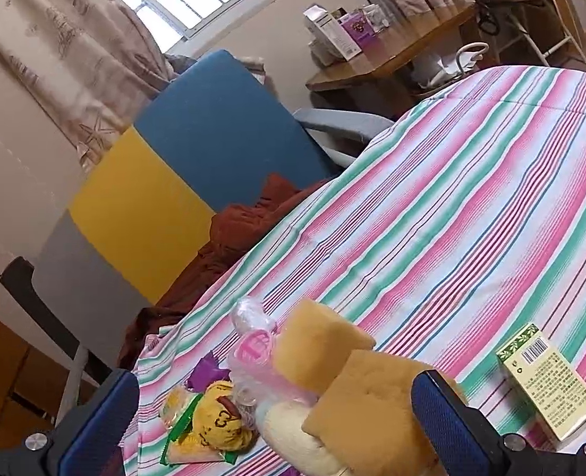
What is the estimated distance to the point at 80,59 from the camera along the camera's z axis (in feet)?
2.690

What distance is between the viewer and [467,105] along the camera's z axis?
40.8cm

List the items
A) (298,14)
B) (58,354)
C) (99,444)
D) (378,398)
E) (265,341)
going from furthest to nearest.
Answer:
1. (58,354)
2. (298,14)
3. (265,341)
4. (378,398)
5. (99,444)

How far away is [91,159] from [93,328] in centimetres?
63.5

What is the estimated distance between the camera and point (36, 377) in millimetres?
1104

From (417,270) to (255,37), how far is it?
117.0cm

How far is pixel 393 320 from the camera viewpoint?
262 mm

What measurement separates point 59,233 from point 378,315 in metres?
1.109

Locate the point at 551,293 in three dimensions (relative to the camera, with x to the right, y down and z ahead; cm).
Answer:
(18.4, 3.2, 17.6)

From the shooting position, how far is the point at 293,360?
8.20 inches

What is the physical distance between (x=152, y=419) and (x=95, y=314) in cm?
81.6

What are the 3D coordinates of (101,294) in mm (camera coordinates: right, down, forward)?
(-659, 182, 981)

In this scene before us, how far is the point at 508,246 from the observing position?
0.757ft

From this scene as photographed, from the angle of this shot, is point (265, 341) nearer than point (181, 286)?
Yes

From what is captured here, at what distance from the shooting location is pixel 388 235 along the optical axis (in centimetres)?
34.1

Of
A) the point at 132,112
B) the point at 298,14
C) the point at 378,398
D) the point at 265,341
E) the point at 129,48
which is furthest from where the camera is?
the point at 298,14

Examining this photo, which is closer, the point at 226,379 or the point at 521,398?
the point at 521,398

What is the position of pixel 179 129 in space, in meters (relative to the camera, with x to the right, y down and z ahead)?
(-0.335, -0.333, 0.909)

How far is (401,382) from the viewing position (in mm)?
136

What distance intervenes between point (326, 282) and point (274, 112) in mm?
725

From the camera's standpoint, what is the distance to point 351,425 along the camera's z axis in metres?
0.132

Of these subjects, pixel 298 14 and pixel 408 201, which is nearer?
pixel 408 201

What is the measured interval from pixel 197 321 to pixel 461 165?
42.3 centimetres
